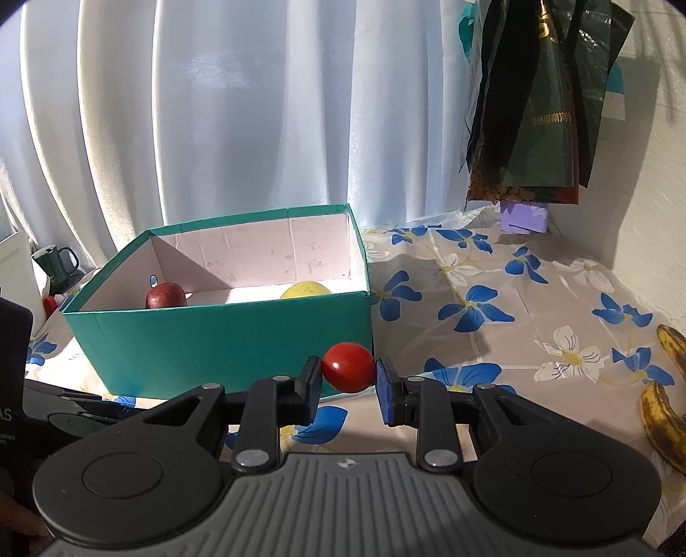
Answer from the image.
Question: Which of these two is further from the camera: point <470, 254>, point <557, 181>?
Answer: Point <470, 254>.

Question: In this picture, how far from the camera is point <434, 188> (metres)? No need to be exact.
Answer: 0.58 m.

Question: Which object has the greater depth, point <398, 282> or point <285, 367>?
Answer: Point <398, 282>.

Question: Work out how far point <434, 188> is from point <557, 181>. Give it in metres. No need to be exact.
Answer: 0.30 m.

Question: Find the depth of point <154, 164>. Give it in metres. No need to be exact.
Answer: 0.45 m.

Question: Depth to point <270, 95>, please. Give it in metres. No need to be exact.
Answer: 0.45 m.

Question: What's the 3D distance point <154, 164> to point <285, 367> (metres)? No need to be exact.
Answer: 0.45 m.

